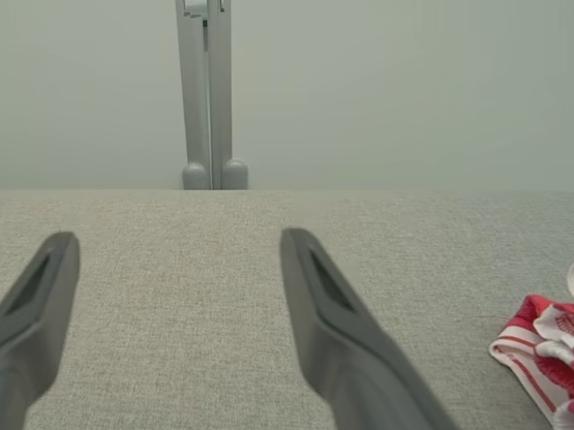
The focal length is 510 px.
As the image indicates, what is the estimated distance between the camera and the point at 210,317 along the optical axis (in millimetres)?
310

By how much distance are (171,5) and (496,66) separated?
0.446m

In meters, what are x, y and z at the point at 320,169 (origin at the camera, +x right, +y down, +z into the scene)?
(0.048, -0.071, 0.817)

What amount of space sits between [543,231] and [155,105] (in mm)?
510

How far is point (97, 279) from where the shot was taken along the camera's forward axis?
33.0 centimetres

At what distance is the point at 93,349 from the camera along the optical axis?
27.8cm

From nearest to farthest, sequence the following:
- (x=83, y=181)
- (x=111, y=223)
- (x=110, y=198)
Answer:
(x=111, y=223) < (x=110, y=198) < (x=83, y=181)

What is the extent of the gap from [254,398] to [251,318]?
0.057 metres

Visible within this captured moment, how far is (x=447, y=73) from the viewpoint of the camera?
75.9cm

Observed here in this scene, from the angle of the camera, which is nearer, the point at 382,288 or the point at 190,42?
the point at 382,288

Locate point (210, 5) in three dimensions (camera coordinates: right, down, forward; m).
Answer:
(-0.101, -0.282, 0.671)

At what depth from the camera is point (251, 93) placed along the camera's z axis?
0.743 metres

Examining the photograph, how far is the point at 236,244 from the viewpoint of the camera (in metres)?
0.382

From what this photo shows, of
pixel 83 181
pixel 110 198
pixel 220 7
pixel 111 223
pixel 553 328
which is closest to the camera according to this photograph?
pixel 553 328

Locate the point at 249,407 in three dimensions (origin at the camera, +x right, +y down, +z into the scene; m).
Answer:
(-0.019, 0.097, 0.260)

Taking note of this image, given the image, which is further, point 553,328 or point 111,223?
point 111,223

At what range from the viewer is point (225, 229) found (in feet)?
1.310

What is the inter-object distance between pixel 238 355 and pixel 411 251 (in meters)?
0.161

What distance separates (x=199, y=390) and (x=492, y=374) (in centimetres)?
15.3

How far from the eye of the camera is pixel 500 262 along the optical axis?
0.388 metres

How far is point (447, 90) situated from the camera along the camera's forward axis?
0.770 m

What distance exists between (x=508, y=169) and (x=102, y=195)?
0.631m

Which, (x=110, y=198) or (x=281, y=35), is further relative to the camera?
(x=281, y=35)
